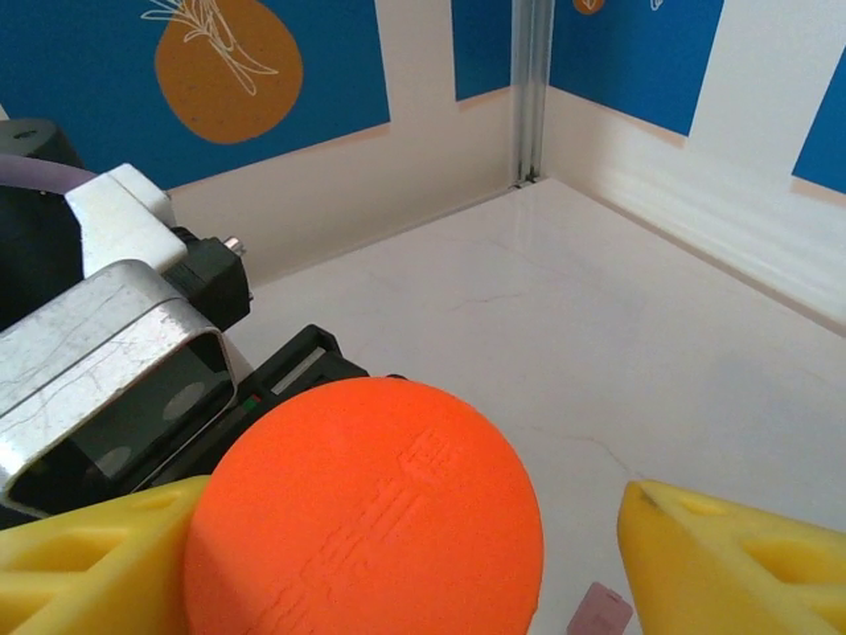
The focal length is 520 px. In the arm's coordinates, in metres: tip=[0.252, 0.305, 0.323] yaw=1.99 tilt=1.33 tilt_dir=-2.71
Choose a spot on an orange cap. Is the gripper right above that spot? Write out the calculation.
Orange cap: pixel (372, 509)
Where the gripper would land: (427, 503)
Offset right in the image: about -0.007 m
Offset up in the image: about -0.012 m
Image right, in the arm's axes = (cos(yaw), sin(yaw)) = (cos(1.99), sin(1.99)) = (-0.407, 0.913)
Image up, in the arm's axes = (-sin(yaw), cos(yaw)) = (-0.913, -0.407)
Move = offset right * image right + offset up * image up = -0.007 * (-0.407, 0.913) + (-0.012) * (-0.913, -0.407) = (0.014, -0.002) m
Goal = tip + move = (0.252, 0.305) + (0.014, -0.002) = (0.266, 0.303) m
Distance to move = sqrt(0.014^2 + (-0.002)^2) = 0.014 m
Lined up (within 0.02 m)? 0.014 < 0.02, so yes
